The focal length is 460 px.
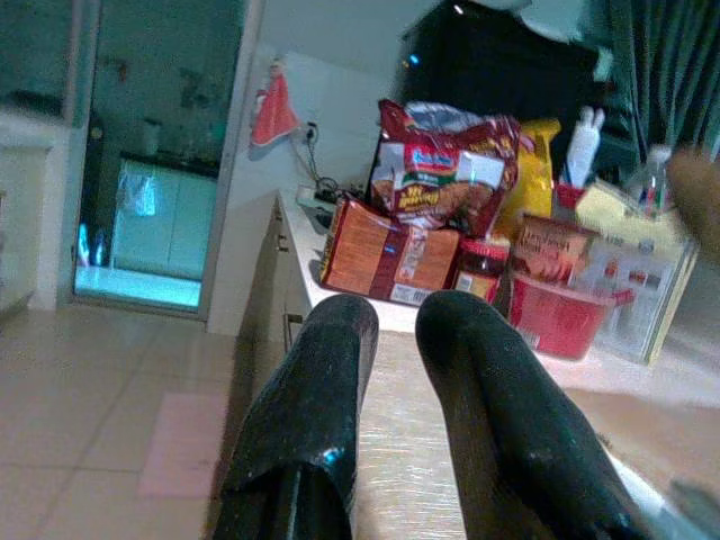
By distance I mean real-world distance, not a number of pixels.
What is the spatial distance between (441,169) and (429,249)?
0.10 metres

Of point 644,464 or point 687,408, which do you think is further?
point 687,408

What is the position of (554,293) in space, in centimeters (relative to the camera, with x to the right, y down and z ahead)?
(21.8, 2.7, 52.8)

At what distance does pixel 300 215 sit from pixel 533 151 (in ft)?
2.19

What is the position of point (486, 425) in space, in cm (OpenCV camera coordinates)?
(1.6, 2.1, 6.2)

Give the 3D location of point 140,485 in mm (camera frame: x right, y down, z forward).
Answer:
(-513, 491, 1033)

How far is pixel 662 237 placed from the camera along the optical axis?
579 millimetres

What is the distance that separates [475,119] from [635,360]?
0.38 meters

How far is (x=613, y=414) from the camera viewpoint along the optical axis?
1.365 feet

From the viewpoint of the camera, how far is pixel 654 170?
26.17 inches

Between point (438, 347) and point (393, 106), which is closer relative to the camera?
point (438, 347)

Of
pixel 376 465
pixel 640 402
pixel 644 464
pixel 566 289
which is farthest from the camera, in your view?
pixel 566 289

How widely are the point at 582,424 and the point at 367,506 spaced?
19.9 centimetres

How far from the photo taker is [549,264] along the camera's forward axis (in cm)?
56.5

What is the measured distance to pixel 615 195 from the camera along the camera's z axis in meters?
0.64

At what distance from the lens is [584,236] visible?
1.807 feet

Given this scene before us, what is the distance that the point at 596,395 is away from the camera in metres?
0.45

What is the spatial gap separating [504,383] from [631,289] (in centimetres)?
62.5

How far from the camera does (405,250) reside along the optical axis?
1.911 feet

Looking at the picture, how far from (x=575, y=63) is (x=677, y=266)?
15.48 inches

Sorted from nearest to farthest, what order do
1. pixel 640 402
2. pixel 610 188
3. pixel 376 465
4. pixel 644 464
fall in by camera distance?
pixel 376 465, pixel 644 464, pixel 640 402, pixel 610 188

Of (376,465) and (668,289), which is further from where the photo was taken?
(668,289)

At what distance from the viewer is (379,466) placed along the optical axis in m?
0.26
